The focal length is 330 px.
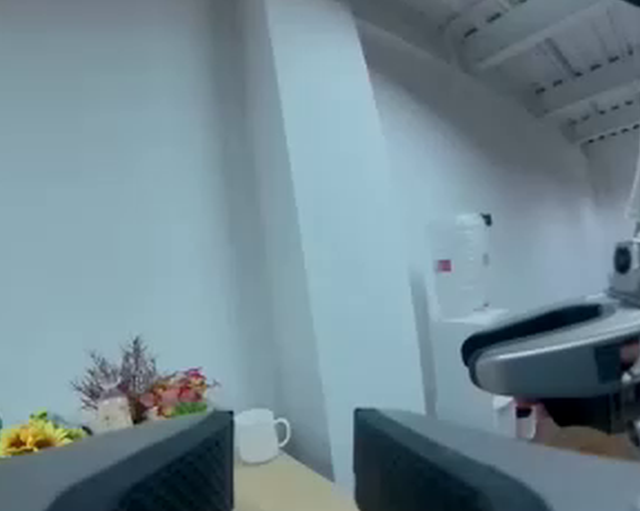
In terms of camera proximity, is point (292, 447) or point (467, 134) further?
point (467, 134)

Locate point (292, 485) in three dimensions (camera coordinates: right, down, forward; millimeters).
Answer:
(-44, 411, 528)

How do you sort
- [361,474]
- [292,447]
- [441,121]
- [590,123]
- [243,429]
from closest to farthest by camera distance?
[361,474] → [243,429] → [292,447] → [441,121] → [590,123]

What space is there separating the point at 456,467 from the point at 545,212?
3.834 metres

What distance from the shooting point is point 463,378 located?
1419mm

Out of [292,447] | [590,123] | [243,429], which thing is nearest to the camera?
[243,429]

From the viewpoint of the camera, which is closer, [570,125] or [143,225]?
[143,225]

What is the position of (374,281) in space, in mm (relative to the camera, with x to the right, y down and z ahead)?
(212, 99, 1298)

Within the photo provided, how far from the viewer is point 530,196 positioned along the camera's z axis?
2912 mm

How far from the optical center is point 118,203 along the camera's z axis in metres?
1.014

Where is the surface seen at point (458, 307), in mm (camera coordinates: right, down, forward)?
(630, 235, 1466)

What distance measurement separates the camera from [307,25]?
4.286 ft

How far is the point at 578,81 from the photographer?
3.079 metres

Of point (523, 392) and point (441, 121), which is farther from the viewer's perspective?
point (441, 121)

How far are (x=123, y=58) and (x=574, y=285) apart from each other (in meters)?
4.518

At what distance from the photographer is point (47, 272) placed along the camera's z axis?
863mm

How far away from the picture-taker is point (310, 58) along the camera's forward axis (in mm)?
1281

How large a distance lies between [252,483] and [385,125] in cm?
180.0

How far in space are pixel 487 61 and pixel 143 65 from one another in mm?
2547

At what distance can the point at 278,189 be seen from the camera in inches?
47.90

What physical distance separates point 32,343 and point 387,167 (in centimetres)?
148.9

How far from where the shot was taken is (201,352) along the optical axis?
1.120m

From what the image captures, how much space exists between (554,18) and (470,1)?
0.639 metres
